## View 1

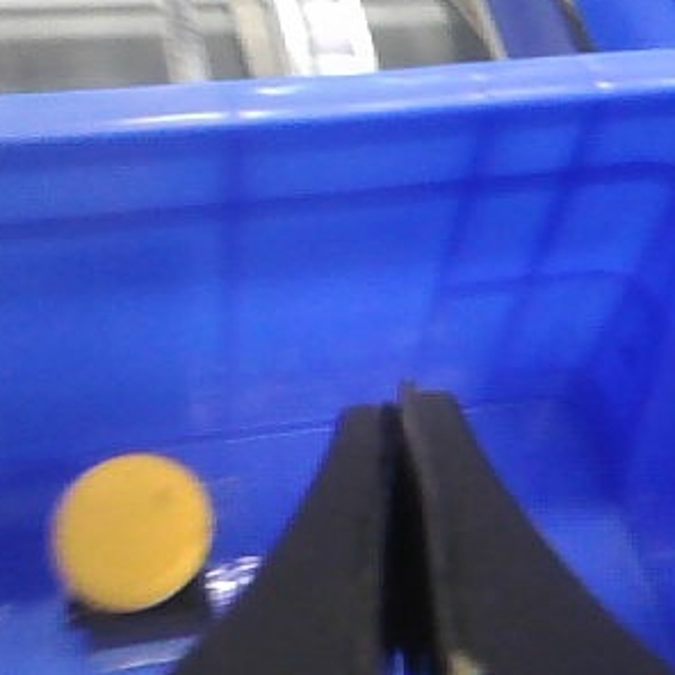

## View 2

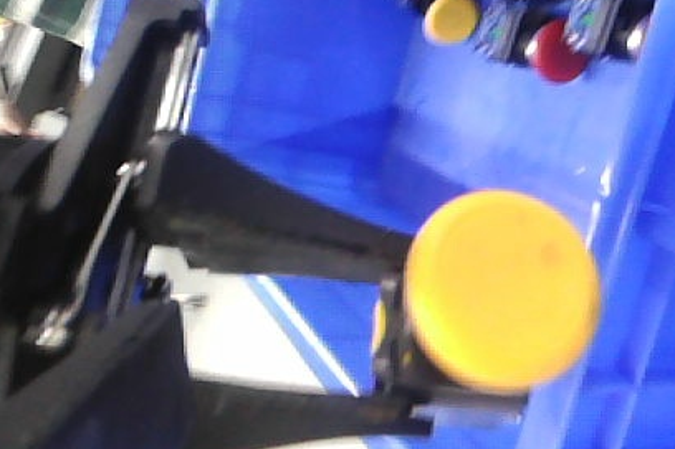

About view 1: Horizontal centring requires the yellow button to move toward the right.
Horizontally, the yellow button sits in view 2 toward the right.
